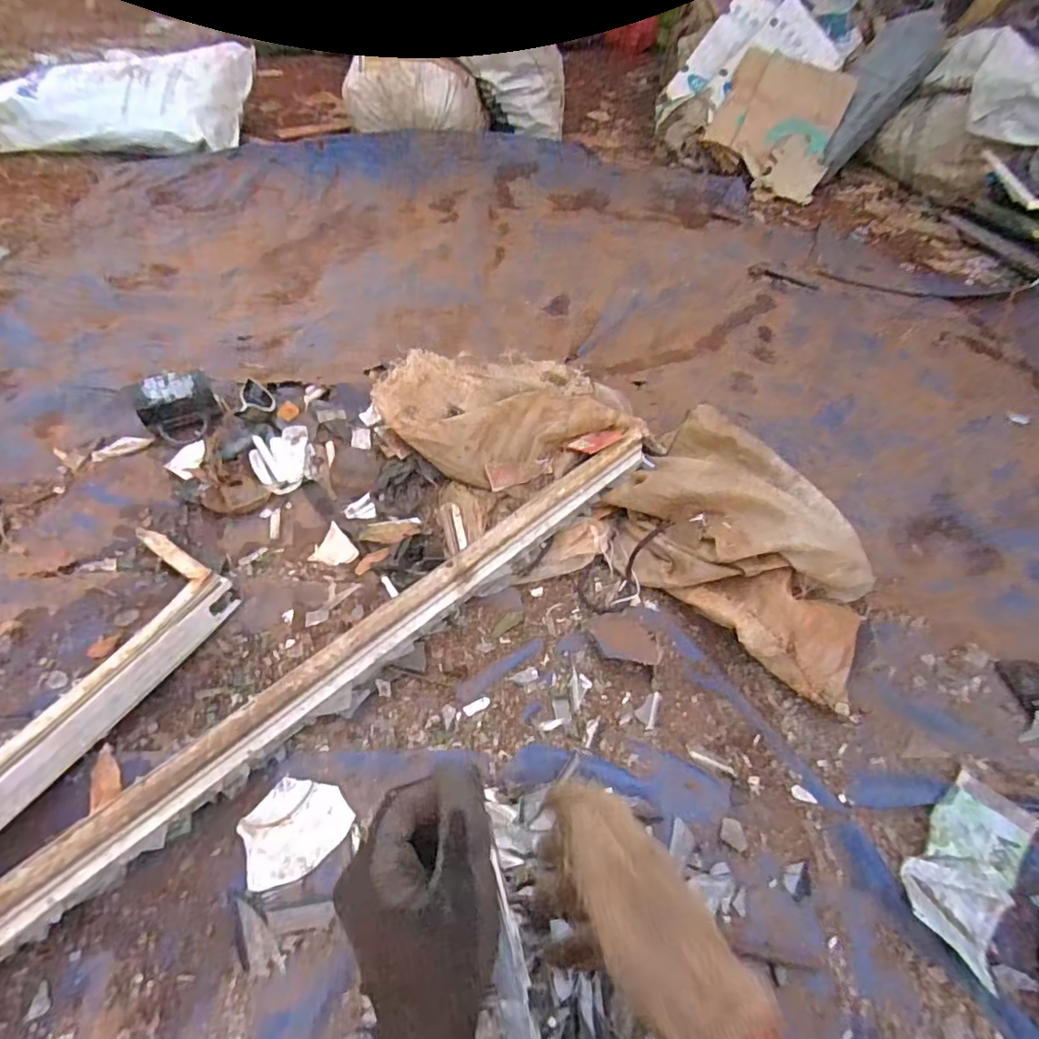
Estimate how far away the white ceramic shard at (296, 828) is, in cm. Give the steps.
Endpoints: (246, 888), (342, 793)
Real span: about 12.1 cm
Span in pixels = sqrt((342 - 246)^2 + (888 - 793)^2) = 135 px
Focal length: about 570 px
Distance from the camera = focal length * real span / span in pixels = 570 * 12.1 / 135 = 51.1 cm
